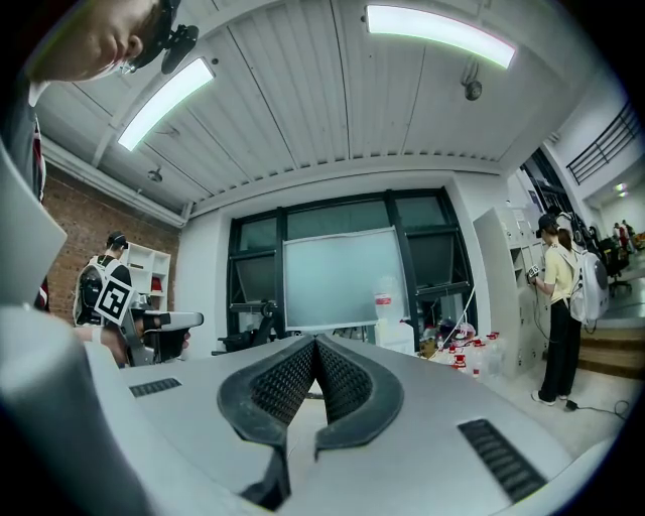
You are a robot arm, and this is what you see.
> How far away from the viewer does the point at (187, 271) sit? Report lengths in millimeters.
2064 mm.
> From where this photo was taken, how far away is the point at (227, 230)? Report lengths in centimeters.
231.7 cm.
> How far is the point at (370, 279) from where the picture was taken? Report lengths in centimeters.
192.1 cm.
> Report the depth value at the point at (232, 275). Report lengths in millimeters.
2235 mm.
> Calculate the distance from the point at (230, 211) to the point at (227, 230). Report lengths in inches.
12.9 in.
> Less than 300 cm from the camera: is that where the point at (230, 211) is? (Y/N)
Y.
